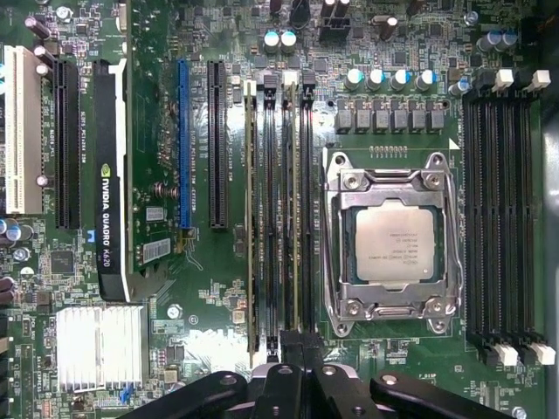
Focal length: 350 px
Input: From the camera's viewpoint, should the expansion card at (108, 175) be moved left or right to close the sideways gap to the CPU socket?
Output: Right.
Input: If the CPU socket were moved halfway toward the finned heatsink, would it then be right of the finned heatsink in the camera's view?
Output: Yes.
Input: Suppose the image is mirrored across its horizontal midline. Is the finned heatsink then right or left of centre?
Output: Left.
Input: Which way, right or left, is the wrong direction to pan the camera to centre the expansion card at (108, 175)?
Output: Right.
